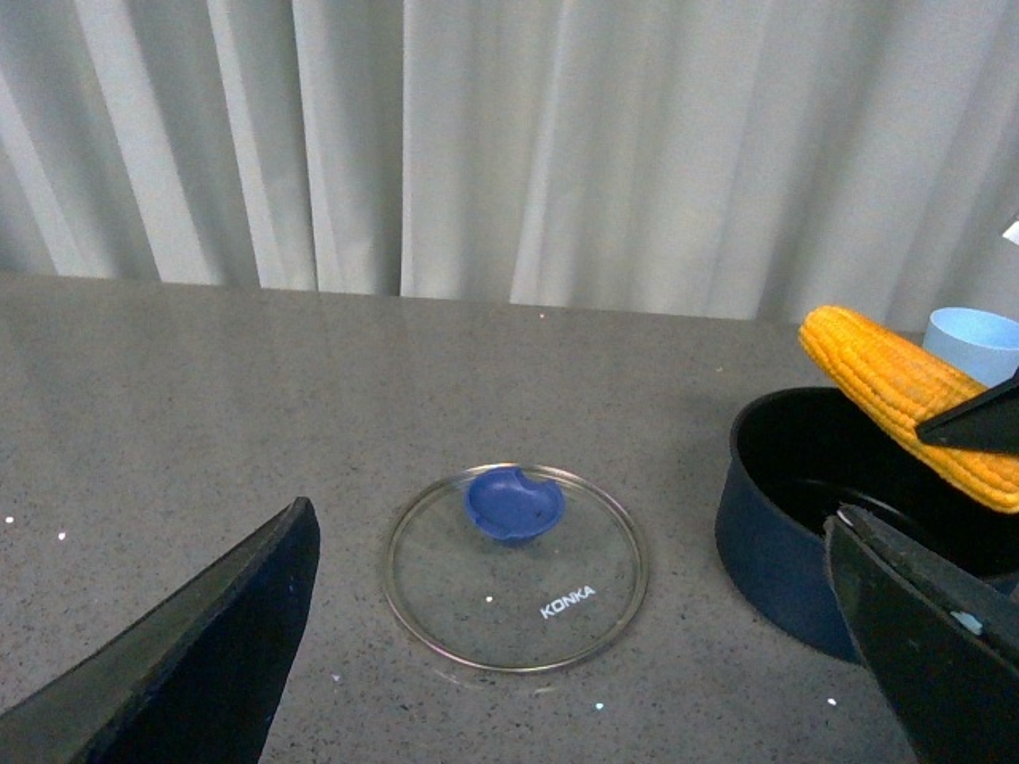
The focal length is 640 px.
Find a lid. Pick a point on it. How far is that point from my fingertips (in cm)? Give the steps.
Where the fingertips would meet: at (563, 525), depth: about 10.2 cm
Lid: at (518, 564), depth: about 40.7 cm
Forward = object depth - fingertip depth = 40.7 - 10.2 = 30.5 cm
Right of the fingertips: about -0.2 cm
Down from the fingertips: about 8.9 cm
Total distance = sqrt(forward^2 + right^2 + down^2) = sqrt(30.5^2 + (-0.2)^2 + 8.9^2) = 31.8 cm
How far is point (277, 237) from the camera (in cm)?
70.3
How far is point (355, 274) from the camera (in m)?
0.733
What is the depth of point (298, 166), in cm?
67.8
